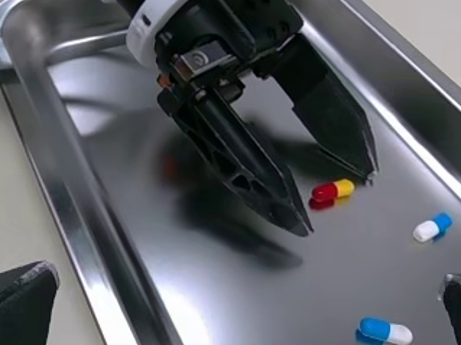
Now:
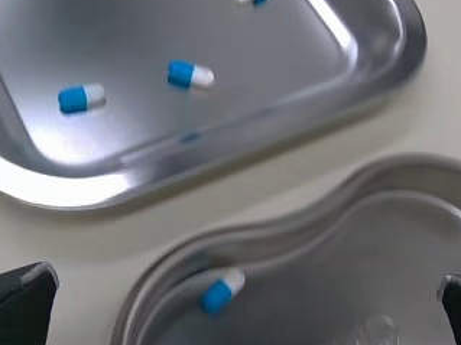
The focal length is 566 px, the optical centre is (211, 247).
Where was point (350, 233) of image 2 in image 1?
out of view
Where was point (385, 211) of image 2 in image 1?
out of view
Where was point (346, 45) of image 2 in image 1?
out of view
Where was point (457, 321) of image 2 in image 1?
on the gripper
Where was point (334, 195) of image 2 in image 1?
out of view
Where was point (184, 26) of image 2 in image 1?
[367, 274]
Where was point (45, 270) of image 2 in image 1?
on the gripper
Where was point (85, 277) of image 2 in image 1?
out of view
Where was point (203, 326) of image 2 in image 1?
out of view
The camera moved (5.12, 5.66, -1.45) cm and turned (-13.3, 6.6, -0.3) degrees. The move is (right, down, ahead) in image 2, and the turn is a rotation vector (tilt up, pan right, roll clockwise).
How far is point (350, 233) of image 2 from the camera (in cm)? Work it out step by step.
Match in image 1: out of view, so can't triangulate
Depth ≈ 22.3 cm
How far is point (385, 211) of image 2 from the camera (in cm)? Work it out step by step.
Match in image 1: out of view, so can't triangulate
Depth ≈ 22.8 cm
